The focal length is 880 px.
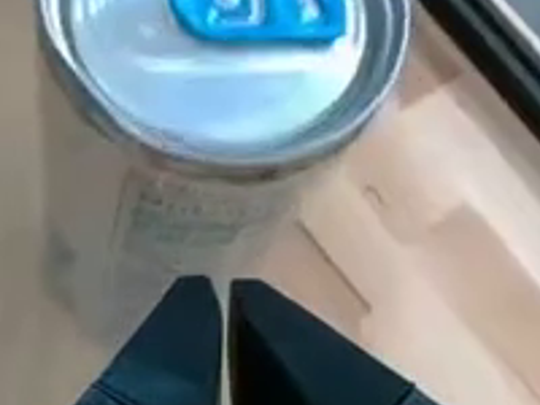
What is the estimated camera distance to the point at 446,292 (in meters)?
0.42

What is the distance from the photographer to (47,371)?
230mm

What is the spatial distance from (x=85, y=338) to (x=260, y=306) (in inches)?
5.86

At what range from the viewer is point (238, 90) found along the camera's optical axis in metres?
0.12

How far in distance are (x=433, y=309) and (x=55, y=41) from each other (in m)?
0.33

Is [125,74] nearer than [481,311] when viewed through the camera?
Yes

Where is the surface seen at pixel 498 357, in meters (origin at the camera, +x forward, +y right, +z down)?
(0.415, 0.101, 0.070)

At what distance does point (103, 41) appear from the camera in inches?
4.45

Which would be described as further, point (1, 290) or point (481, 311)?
point (481, 311)

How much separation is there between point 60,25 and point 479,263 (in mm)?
343

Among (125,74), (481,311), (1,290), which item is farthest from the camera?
(481,311)

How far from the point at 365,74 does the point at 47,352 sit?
0.474 ft

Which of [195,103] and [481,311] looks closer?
[195,103]

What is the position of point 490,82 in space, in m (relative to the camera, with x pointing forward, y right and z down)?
(0.459, 0.109, -0.061)

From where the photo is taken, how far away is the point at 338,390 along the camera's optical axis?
7.6 centimetres

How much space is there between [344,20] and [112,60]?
0.107 ft

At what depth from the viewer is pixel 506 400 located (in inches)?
16.10

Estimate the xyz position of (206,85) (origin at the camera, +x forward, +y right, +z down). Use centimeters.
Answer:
(11.4, -0.9, -1.5)

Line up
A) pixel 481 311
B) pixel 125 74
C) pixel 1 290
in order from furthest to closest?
pixel 481 311, pixel 1 290, pixel 125 74

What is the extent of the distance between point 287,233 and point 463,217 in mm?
87

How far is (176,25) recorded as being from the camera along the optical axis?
11.6cm

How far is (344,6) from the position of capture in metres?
0.12

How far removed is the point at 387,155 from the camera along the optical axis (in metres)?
0.44
